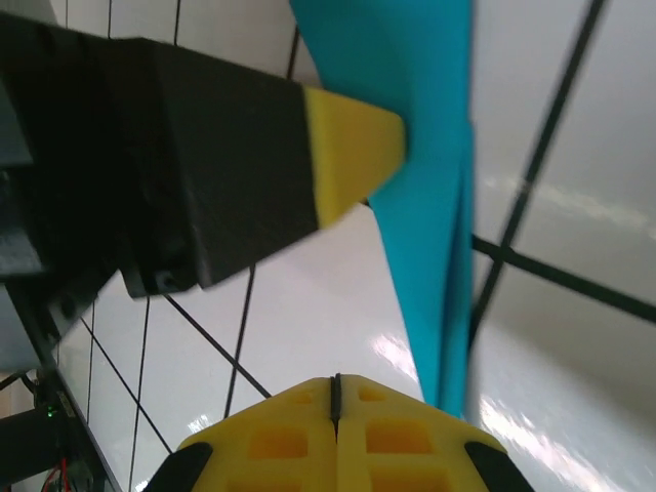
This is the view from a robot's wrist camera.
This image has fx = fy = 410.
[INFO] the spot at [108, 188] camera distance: 9 cm
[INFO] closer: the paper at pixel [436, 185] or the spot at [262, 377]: The paper at pixel [436, 185]
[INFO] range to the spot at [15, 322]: 8 cm
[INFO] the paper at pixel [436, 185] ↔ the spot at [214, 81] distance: 7 cm
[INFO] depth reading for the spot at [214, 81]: 9 cm
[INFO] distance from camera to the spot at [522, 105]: 10 cm
